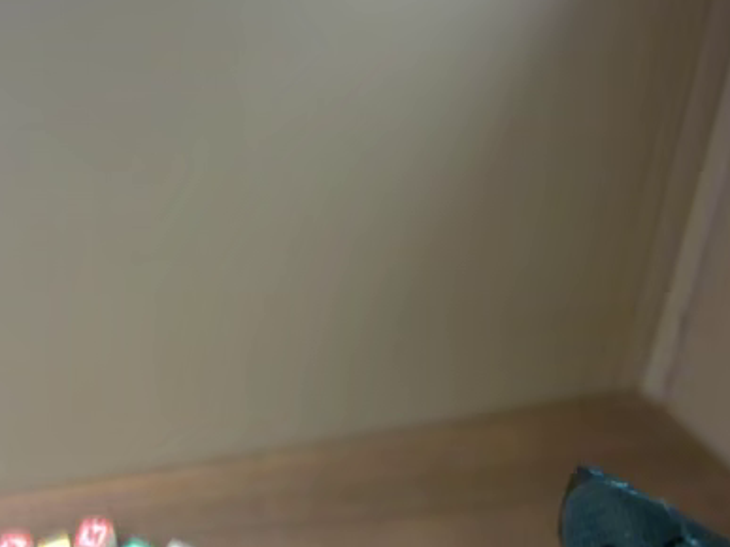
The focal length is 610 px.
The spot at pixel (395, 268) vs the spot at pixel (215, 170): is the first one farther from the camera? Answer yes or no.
Yes.

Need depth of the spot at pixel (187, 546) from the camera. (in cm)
59.7 cm.

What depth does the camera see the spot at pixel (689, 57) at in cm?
64.7 cm.

